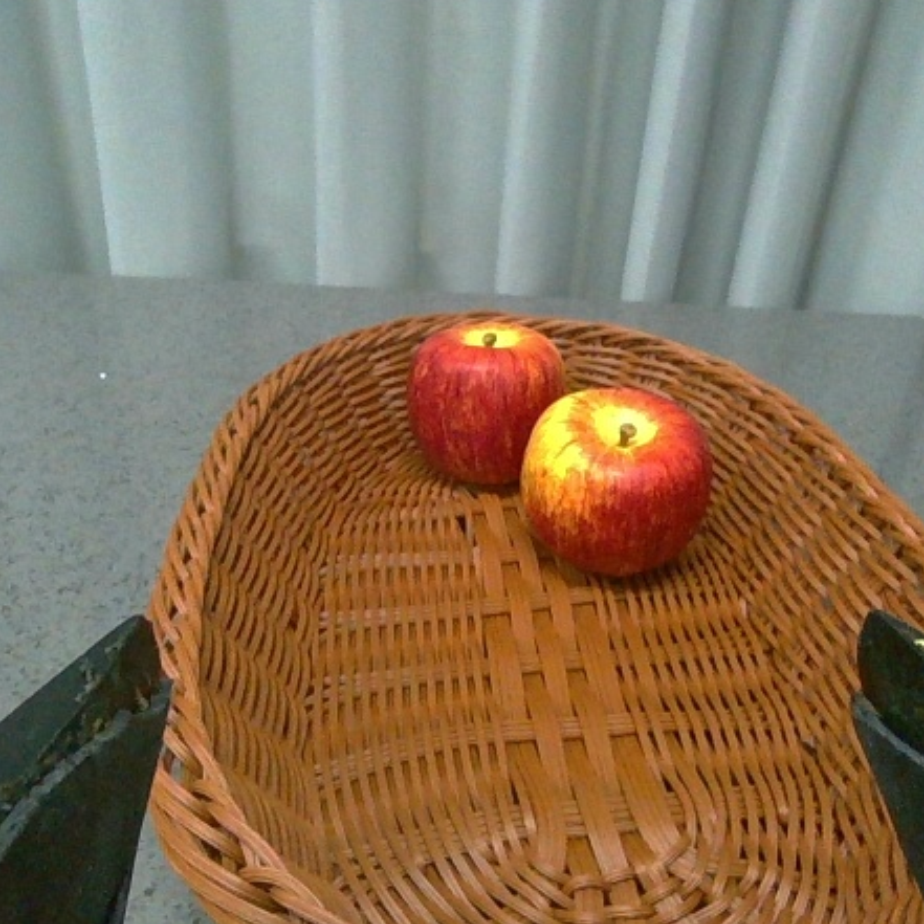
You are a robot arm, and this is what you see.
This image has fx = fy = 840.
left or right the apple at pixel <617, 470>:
Right
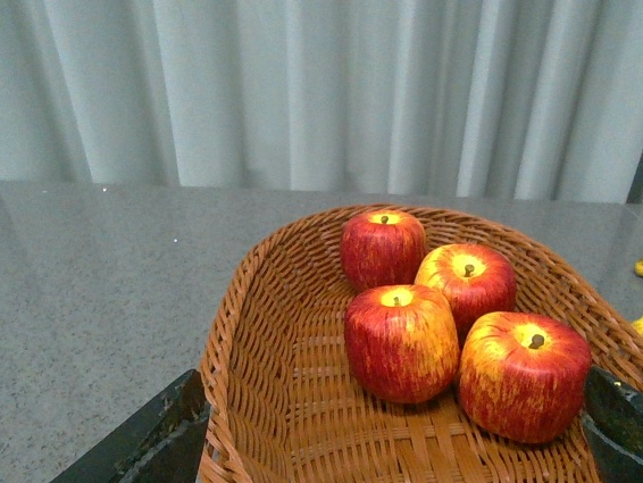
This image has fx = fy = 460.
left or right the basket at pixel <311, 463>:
Left
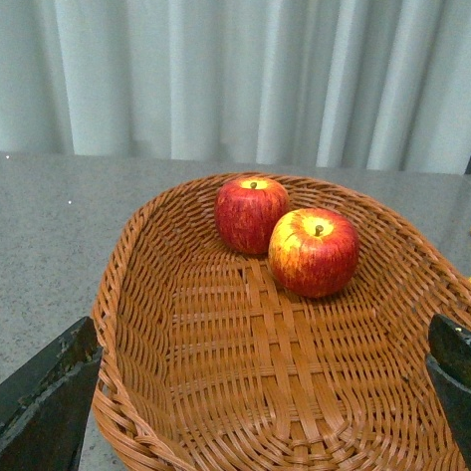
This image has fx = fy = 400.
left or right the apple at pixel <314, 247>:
Right
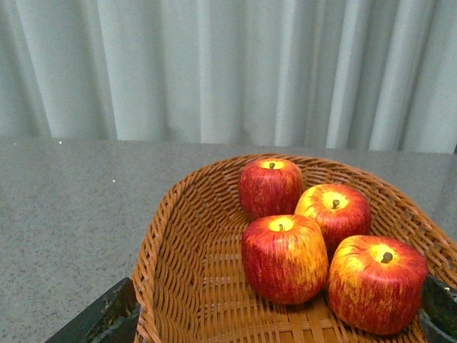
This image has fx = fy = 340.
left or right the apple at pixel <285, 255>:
Right
